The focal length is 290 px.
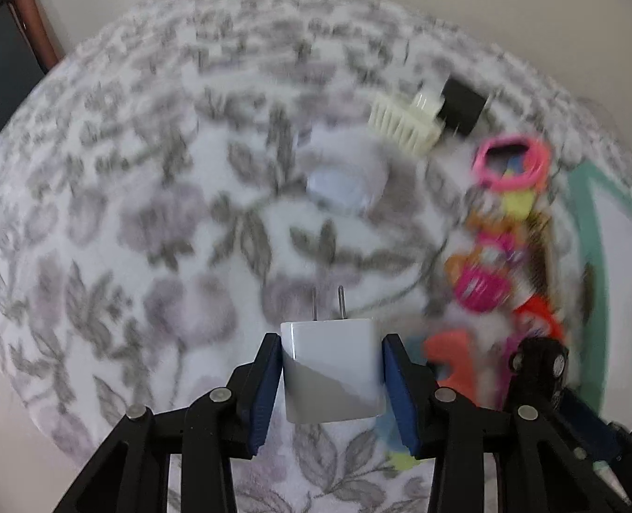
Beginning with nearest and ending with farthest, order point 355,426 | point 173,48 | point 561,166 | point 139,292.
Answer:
point 355,426
point 139,292
point 561,166
point 173,48

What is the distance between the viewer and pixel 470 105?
196mm

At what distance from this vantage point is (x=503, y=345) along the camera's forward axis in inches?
6.22

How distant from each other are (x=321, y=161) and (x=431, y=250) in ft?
0.304

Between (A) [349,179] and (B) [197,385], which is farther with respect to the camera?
(A) [349,179]

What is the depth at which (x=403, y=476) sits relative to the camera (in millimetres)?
130

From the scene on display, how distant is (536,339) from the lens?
0.372ft

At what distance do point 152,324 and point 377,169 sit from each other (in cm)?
16.6

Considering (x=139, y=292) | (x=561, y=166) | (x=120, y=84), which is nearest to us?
(x=139, y=292)

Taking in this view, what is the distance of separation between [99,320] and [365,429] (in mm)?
189

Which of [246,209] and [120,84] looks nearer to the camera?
[246,209]

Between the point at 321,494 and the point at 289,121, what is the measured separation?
0.858 feet

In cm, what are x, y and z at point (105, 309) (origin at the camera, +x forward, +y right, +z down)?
(15.9, -14.7, 3.5)

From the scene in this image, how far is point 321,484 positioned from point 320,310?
0.350ft

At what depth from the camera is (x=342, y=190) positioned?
17.9 centimetres

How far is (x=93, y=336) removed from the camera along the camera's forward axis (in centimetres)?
15.2

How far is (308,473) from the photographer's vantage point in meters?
0.130

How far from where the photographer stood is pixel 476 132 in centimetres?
21.9

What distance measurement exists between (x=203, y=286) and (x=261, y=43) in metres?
0.277

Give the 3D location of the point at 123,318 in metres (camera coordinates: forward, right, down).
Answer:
(0.157, -0.129, 0.039)

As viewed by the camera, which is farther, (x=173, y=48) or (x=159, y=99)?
(x=173, y=48)

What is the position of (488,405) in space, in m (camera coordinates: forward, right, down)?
(0.145, 0.113, 0.097)

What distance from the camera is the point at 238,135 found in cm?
20.5
